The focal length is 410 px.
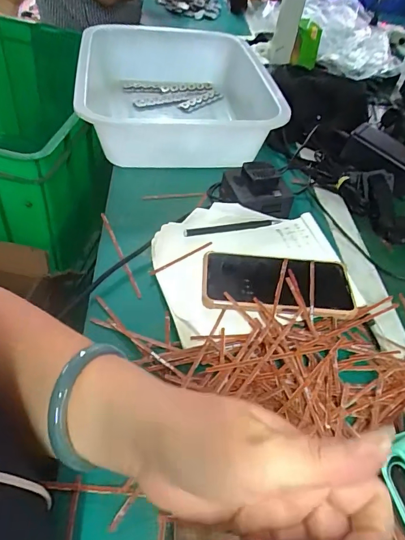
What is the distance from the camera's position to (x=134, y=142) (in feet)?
1.792

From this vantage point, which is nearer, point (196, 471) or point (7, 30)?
point (196, 471)

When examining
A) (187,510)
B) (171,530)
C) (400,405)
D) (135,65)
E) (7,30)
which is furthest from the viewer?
(7,30)

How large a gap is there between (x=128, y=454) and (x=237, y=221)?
34.9 centimetres

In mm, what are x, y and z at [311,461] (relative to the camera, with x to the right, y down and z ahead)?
(45, 78, 167)

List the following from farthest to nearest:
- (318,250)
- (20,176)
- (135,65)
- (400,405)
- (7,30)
(7,30), (135,65), (20,176), (318,250), (400,405)

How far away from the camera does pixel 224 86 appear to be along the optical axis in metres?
0.875

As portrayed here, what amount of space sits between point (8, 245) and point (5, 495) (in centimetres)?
57.4

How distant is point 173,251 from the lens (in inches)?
18.57

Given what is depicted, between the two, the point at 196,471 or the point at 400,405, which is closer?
the point at 196,471

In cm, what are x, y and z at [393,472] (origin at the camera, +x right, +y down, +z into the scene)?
(14.3, 15.1, 30.3)

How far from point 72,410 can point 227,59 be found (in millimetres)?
765

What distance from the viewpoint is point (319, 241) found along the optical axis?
1.705ft

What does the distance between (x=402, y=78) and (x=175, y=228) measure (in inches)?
31.18

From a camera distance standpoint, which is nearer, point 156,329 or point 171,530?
point 171,530

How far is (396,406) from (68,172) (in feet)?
2.313

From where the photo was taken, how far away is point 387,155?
0.610 meters

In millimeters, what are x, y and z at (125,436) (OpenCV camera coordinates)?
(-39, 84, 205)

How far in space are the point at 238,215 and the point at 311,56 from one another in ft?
1.835

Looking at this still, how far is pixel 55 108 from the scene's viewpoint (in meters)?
1.313

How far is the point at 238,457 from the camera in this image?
0.572 feet

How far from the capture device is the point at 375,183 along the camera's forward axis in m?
0.577

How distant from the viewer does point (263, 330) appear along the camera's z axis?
1.269 ft
